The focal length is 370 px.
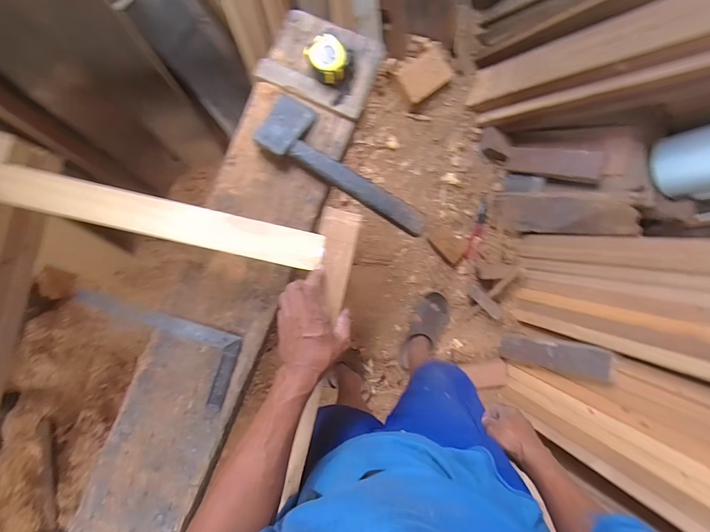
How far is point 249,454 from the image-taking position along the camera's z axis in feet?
1.320

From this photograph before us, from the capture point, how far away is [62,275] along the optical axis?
935 millimetres

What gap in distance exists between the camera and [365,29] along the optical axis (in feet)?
3.318

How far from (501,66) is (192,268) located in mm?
1018

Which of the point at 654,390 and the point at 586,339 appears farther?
the point at 586,339

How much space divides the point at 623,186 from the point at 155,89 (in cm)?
119.1

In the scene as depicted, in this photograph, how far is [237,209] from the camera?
654 mm

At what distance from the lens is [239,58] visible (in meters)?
0.861

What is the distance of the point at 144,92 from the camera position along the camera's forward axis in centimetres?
84.7

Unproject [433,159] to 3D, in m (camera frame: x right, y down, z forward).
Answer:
(0.255, -0.343, 1.196)

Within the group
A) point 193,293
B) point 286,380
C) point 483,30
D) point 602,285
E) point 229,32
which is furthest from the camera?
point 483,30

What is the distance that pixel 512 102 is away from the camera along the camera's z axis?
1.073 m

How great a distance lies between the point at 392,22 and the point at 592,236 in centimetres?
81.8

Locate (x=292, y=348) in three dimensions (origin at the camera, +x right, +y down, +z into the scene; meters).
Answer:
(-0.085, 0.111, 0.499)

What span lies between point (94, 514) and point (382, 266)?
91.0 cm

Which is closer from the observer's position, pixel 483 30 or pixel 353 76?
pixel 353 76

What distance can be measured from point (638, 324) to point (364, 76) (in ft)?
2.831

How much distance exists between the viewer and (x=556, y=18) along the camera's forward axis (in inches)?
36.97

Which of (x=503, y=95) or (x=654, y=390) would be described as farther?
(x=503, y=95)

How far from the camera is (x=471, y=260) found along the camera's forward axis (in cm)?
123.4

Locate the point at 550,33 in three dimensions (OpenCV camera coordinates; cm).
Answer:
(50.3, -60.0, 95.4)

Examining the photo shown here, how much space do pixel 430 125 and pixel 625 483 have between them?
3.591ft

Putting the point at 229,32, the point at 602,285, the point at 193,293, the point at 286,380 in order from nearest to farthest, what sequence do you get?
the point at 286,380, the point at 193,293, the point at 229,32, the point at 602,285
